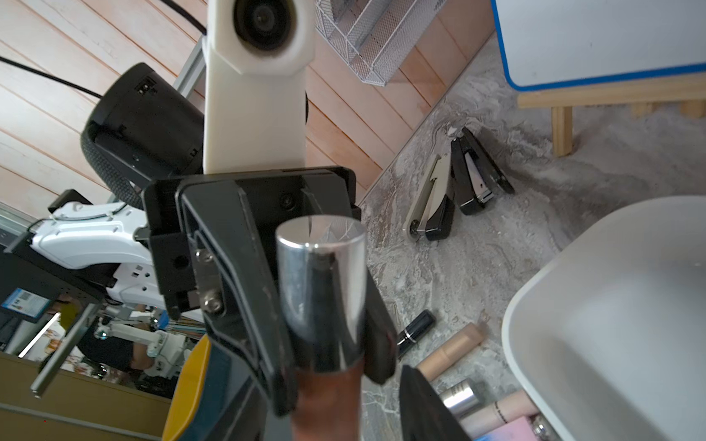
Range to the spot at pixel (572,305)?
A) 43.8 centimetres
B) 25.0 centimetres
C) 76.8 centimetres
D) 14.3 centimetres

B) 25.0 centimetres

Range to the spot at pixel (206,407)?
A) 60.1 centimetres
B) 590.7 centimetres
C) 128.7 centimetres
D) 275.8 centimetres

A) 60.1 centimetres

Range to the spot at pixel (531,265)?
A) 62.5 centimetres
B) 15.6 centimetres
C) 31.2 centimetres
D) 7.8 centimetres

C) 31.2 centimetres

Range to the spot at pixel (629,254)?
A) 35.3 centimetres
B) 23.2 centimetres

B) 23.2 centimetres

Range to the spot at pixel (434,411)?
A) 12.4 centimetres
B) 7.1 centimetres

B) 7.1 centimetres

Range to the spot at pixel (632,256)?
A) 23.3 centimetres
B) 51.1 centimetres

A) 23.3 centimetres

